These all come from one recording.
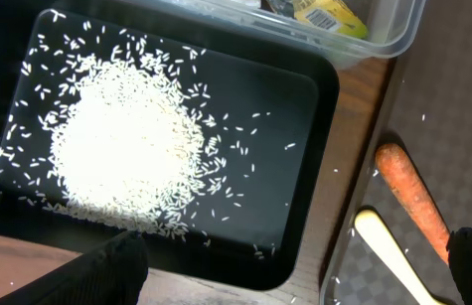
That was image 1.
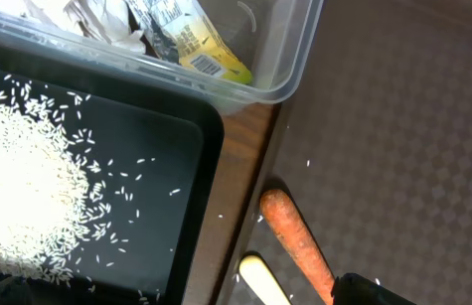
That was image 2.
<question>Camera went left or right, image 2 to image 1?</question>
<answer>left</answer>
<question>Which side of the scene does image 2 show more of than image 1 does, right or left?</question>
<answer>right</answer>
